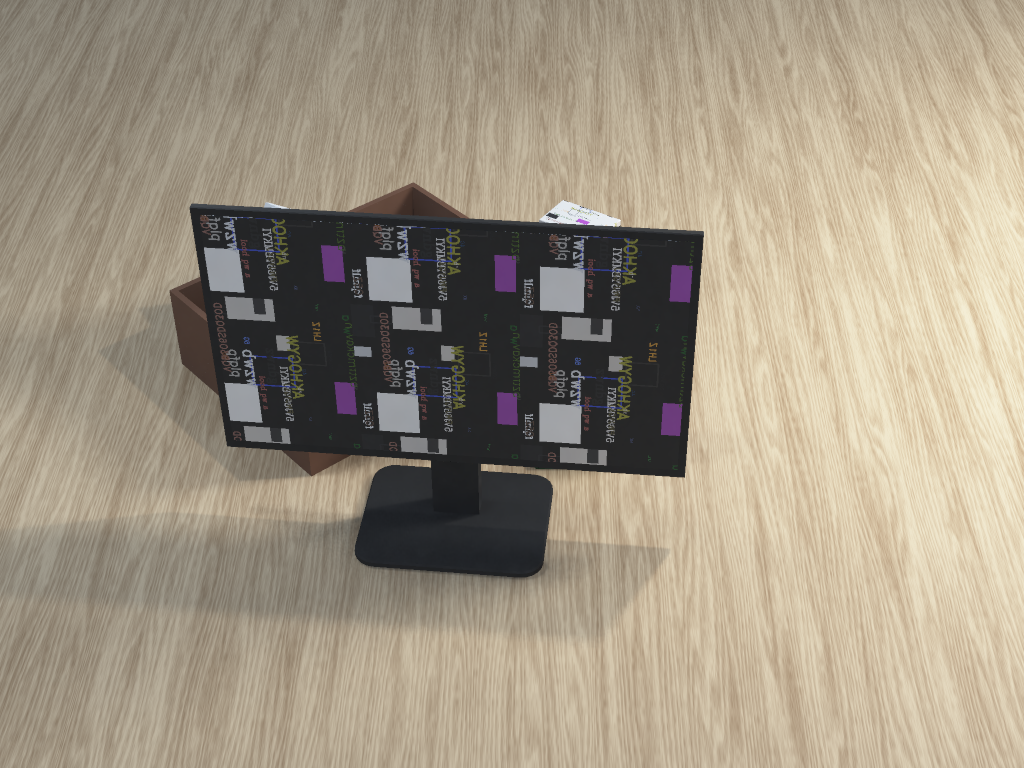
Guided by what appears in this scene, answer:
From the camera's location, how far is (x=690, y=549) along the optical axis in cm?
187.7

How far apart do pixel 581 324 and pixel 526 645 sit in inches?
14.08

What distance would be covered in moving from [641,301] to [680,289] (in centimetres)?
4.3

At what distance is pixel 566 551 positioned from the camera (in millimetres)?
1876

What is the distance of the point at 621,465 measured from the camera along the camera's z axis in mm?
1824

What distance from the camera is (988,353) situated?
2.162m

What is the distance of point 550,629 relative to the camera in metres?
1.781

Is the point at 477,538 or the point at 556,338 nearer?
the point at 556,338

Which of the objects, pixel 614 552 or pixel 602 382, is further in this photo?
pixel 614 552

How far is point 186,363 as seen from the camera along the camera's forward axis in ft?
7.043

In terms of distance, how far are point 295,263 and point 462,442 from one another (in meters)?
0.290

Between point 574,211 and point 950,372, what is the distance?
0.540m

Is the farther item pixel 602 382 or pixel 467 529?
pixel 467 529

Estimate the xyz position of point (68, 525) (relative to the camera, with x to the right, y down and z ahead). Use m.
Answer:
(-0.527, 0.168, 1.917)

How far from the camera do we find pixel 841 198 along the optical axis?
8.093 feet

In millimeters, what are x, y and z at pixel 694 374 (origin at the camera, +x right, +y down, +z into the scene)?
(241, -13, 2132)

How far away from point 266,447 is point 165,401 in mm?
287

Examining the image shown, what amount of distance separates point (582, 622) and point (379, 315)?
0.407 meters

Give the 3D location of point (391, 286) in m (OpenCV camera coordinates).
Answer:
(-0.127, -0.103, 1.704)

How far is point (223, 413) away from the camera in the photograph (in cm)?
184.4

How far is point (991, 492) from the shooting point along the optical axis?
194.8cm
